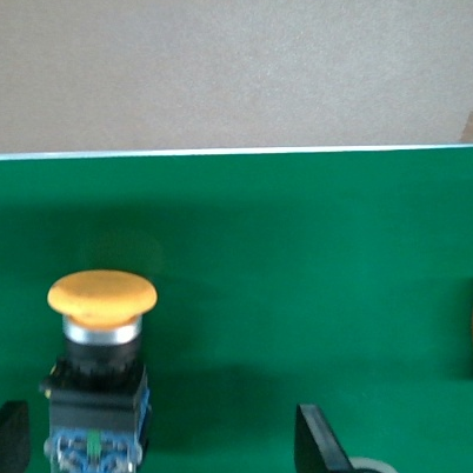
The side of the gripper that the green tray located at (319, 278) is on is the right.
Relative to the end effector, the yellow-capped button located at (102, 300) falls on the left.
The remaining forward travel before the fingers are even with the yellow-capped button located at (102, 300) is 0.6 centimetres.
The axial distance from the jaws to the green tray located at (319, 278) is 2.0 centimetres.
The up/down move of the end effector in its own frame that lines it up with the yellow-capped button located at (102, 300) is 4.1 centimetres up.
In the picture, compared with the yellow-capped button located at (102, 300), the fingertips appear lower.
